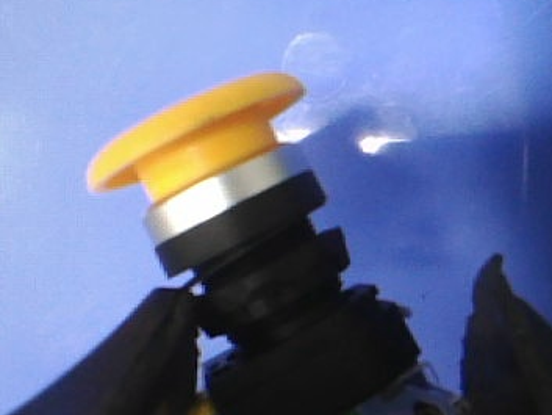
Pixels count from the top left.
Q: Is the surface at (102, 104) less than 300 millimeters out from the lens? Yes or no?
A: yes
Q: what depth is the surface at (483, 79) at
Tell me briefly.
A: Around 167 millimeters.
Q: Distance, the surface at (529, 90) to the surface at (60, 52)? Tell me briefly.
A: Just about 111 millimeters.
